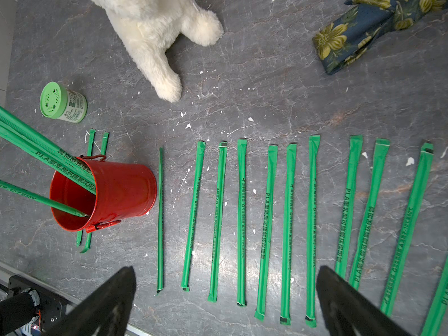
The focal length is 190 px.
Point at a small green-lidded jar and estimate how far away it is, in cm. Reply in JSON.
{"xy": [63, 104], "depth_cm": 37.1}
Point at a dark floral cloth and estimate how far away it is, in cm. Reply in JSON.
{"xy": [343, 40], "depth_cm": 23.9}
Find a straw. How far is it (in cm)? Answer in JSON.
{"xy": [54, 204], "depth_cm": 24.4}
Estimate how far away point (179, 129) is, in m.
0.34
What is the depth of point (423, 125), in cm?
22.7
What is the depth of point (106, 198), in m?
0.25
